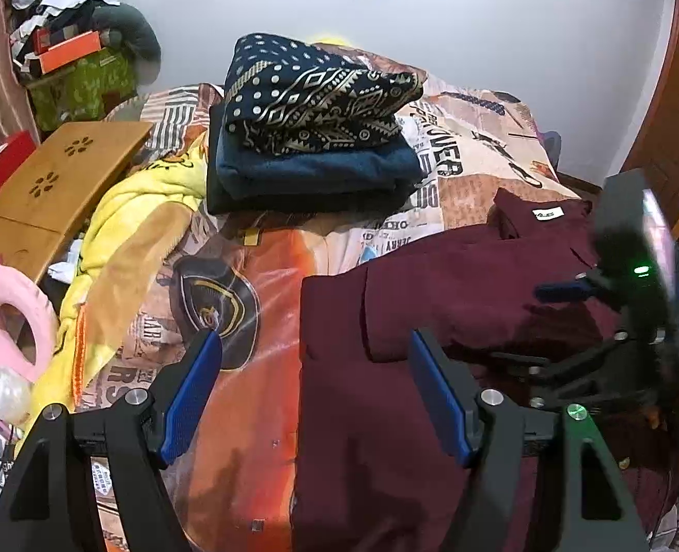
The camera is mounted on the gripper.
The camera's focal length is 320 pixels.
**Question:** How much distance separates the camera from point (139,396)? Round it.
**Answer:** 7 cm.

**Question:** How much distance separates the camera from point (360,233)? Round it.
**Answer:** 39 cm.

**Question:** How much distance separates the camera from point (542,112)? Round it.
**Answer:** 138 cm.

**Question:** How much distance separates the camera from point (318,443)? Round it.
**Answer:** 21 cm.

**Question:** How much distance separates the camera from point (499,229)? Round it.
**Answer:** 33 cm.

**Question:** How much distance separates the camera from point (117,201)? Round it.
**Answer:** 31 cm.

